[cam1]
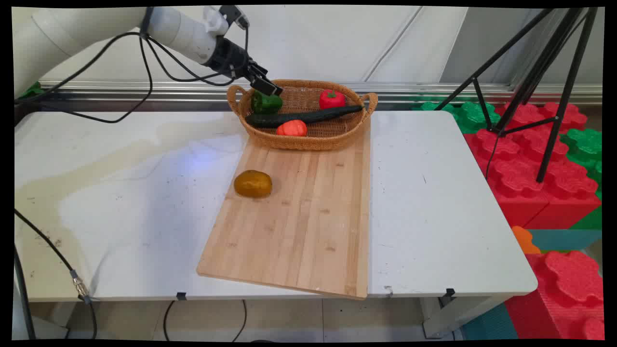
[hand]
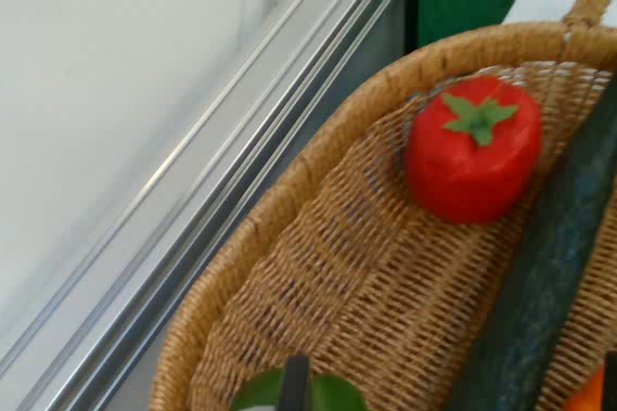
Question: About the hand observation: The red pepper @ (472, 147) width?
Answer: 2.7 inches

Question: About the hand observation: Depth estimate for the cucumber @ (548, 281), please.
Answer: 12.2 inches or so.

